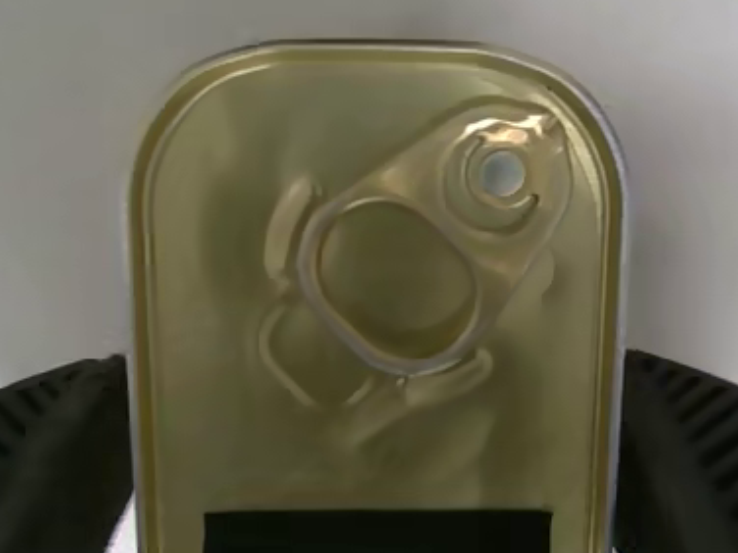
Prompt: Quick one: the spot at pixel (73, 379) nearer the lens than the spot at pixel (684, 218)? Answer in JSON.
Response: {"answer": true}

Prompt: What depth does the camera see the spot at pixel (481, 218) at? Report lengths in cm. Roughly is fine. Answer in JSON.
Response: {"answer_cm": 9}

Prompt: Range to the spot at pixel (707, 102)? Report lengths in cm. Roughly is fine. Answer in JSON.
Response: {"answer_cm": 13}

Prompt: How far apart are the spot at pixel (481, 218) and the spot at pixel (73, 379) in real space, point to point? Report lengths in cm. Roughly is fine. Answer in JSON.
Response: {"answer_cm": 6}

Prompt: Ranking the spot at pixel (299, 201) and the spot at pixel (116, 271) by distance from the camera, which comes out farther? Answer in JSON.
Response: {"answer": "spot at pixel (116, 271)"}

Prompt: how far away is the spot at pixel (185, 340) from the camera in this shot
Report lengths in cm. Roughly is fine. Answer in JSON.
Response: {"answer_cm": 9}

